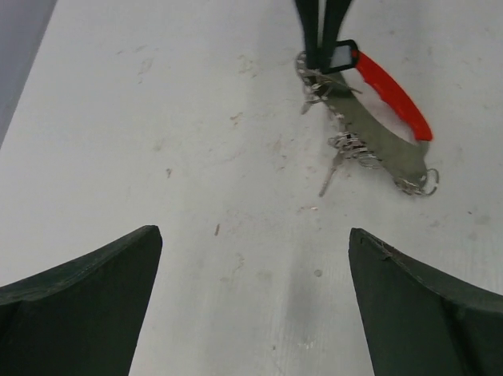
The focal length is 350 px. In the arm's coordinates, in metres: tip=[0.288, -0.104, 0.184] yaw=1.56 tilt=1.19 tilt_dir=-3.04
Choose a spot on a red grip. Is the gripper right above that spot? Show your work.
Red grip: pixel (378, 79)
Where the gripper would land: (314, 268)
Error right in the image ≈ 0.068 m
Error up in the image ≈ 0.161 m
Image right, in the arm's axes = (cos(yaw), sin(yaw)) = (cos(1.56), sin(1.56)) = (0.011, 1.000)
Image up, in the arm's axes = (-sin(yaw), cos(yaw)) = (-1.000, 0.011)
Move = error right × image right + error up × image up = 0.068 × (0.011, 1.000) + 0.161 × (-1.000, 0.011) = (-0.160, 0.070) m
New position = tip + move = (0.288, -0.104) + (-0.160, 0.070) = (0.128, -0.034) m
Length of the move = √((-0.160)² + 0.070²) = 0.175 m
Lined up (within 0.02 m)? 0.175 ≥ 0.02, so no
